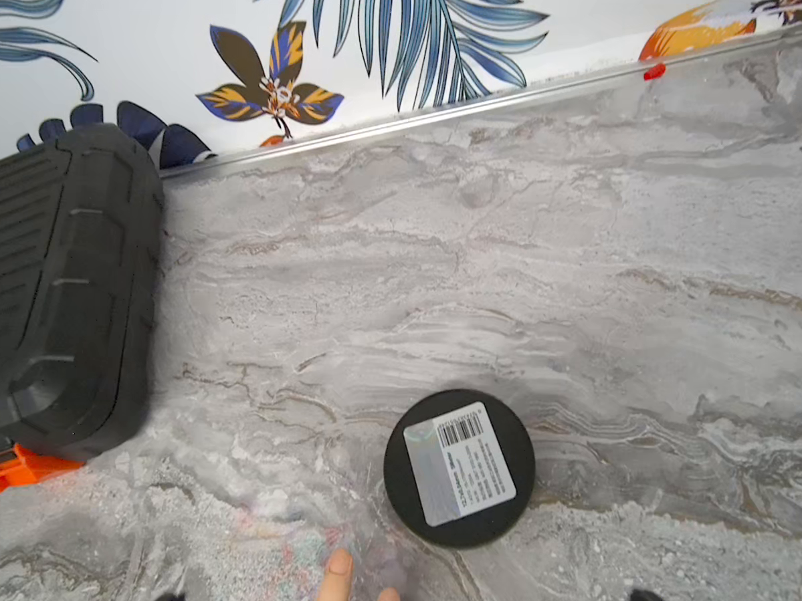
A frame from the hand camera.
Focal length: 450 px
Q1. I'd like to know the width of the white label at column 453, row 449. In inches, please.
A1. About 1.9 in.

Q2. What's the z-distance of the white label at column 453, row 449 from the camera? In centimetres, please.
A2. About 25.3 cm.

